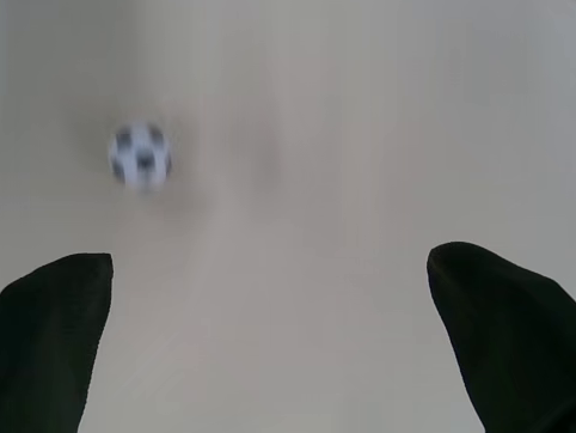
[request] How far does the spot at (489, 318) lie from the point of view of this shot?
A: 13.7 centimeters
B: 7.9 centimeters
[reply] B
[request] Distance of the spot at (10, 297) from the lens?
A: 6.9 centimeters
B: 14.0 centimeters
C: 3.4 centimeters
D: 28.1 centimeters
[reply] A
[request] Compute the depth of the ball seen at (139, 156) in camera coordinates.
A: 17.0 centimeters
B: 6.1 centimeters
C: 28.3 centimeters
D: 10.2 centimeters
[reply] A
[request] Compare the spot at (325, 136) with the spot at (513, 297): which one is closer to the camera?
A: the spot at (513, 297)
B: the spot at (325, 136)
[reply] A
